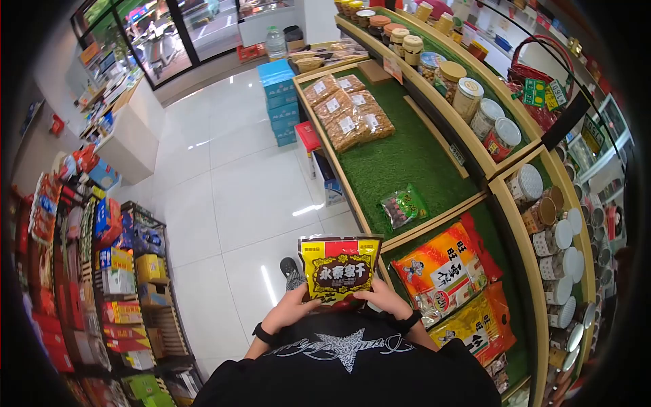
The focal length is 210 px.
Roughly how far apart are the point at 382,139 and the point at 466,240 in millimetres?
634

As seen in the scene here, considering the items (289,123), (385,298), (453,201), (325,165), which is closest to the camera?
(385,298)

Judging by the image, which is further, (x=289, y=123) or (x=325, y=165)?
(x=289, y=123)

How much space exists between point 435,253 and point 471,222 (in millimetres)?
277

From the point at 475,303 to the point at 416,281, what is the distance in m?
0.330

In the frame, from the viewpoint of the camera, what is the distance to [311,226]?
1573 mm

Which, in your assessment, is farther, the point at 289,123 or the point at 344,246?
the point at 289,123

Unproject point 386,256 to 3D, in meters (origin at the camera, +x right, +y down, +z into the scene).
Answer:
(0.253, 0.229, 0.782)

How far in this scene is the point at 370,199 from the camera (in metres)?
0.895

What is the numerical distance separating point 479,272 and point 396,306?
58.7 cm

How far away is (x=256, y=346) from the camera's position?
318 millimetres

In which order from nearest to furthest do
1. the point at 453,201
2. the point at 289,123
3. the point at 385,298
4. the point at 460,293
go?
the point at 385,298 → the point at 460,293 → the point at 453,201 → the point at 289,123

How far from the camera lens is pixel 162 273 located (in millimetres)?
1208

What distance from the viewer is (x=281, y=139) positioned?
67.56 inches

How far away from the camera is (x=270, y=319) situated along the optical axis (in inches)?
13.47

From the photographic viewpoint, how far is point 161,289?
111.7 cm

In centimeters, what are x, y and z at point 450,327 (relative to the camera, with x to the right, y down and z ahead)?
(51.2, 51.7, 60.1)

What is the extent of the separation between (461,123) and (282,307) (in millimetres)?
676

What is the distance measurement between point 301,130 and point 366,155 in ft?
1.923

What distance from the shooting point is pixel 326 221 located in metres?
1.544

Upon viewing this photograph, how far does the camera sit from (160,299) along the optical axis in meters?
1.075

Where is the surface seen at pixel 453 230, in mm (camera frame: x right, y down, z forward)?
(537, 131, 734)

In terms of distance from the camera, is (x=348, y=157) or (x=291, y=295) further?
(x=348, y=157)
